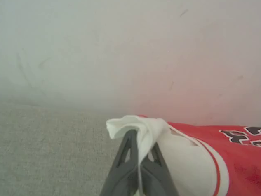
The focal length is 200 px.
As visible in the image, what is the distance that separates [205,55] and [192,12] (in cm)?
7.7

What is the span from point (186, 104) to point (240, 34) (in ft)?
0.518

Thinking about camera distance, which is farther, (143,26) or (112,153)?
(143,26)

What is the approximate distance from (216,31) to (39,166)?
0.298 metres

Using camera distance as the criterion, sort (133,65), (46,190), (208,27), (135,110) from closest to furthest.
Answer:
(46,190) → (208,27) → (133,65) → (135,110)

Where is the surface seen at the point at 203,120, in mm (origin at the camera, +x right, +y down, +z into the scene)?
(157, 49, 431)

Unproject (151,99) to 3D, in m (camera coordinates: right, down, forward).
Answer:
(0.040, 0.003, 0.397)

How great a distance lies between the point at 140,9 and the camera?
0.952ft

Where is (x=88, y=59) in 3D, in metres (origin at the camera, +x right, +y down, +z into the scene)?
(-0.070, -0.064, 0.345)

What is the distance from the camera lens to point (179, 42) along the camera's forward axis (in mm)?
320

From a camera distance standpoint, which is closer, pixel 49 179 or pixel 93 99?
pixel 49 179

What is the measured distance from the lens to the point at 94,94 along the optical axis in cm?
39.1

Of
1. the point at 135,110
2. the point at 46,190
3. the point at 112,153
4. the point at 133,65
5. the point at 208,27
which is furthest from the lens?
the point at 135,110

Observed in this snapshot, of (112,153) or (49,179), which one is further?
(112,153)

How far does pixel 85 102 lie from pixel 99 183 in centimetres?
22.3

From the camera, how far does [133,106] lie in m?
0.407

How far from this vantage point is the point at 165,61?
34.4 cm

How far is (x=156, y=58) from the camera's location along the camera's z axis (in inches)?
13.39

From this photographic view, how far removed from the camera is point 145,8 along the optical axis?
11.38 inches

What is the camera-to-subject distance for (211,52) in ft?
1.084

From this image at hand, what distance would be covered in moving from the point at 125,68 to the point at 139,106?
0.092 m

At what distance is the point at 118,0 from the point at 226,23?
0.535 feet

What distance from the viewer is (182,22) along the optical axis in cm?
30.0
